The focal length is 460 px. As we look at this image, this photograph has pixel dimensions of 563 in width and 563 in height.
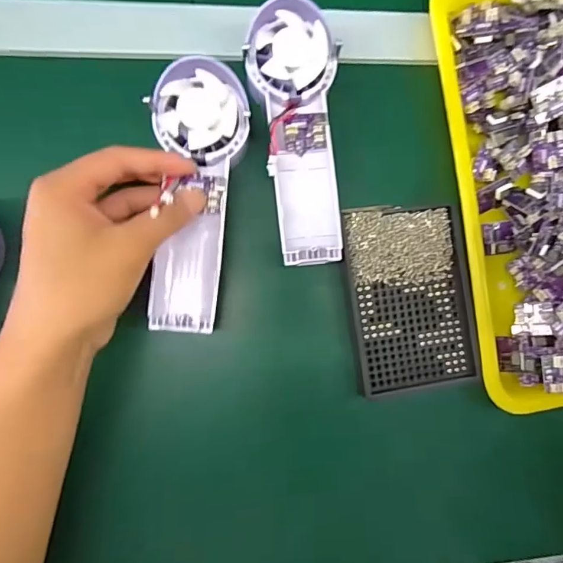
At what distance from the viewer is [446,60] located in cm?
33.1

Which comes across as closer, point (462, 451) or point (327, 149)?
point (327, 149)

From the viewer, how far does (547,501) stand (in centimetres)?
44.8

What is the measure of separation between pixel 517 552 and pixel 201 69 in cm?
53.8

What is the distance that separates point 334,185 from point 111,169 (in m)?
0.145

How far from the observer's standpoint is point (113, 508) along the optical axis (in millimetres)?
402

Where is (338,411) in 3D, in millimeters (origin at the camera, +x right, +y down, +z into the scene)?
(69, 148, 523)

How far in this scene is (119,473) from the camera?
408 millimetres

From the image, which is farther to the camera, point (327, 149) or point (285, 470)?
point (285, 470)

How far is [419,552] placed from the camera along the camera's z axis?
49.1 cm

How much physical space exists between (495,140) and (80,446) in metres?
0.401

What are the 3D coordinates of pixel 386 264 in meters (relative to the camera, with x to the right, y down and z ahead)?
(0.081, -0.013, 0.334)

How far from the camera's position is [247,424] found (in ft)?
1.619

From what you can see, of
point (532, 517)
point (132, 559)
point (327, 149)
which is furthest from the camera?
point (532, 517)

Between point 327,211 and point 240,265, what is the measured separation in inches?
6.96

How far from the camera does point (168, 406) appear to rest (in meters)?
0.447

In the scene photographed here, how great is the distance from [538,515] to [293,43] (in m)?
0.501

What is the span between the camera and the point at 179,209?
29.1 centimetres

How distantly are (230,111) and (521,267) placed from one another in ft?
0.813

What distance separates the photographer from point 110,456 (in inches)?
15.88

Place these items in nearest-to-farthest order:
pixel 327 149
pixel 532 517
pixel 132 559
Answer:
1. pixel 327 149
2. pixel 132 559
3. pixel 532 517

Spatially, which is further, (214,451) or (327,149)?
(214,451)

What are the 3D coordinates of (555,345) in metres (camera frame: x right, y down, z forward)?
(0.210, 0.048, 0.327)
